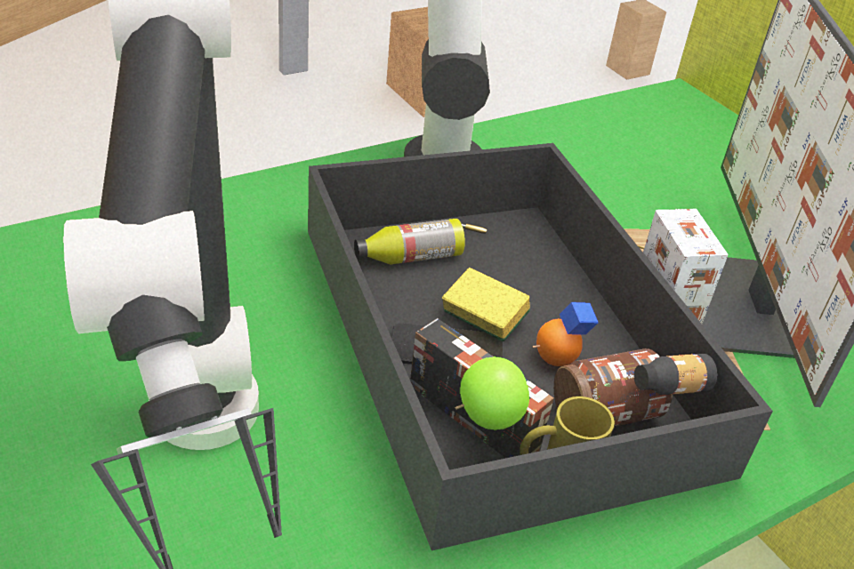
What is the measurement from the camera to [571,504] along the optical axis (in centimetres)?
103.1

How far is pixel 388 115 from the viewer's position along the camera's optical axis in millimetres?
3557

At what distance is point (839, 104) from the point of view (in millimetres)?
1135

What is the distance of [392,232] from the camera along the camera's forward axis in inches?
53.05

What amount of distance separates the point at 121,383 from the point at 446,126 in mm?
670

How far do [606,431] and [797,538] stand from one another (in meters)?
1.236

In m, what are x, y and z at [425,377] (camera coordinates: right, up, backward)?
(-0.002, -0.117, -1.151)

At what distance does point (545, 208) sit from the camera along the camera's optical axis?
1.508 meters

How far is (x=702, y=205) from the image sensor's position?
5.230 feet

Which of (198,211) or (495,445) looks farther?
(495,445)

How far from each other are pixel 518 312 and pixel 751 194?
436 millimetres

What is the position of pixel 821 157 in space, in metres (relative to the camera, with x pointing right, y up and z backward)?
(0.503, 0.161, -1.170)

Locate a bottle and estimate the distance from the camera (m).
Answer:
[413, 242], 1.350 m

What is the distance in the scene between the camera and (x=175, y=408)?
754mm

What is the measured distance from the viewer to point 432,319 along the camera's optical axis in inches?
50.81

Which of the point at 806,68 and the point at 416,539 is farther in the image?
the point at 806,68

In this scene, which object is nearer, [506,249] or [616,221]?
[616,221]

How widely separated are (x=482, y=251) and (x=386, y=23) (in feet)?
9.961
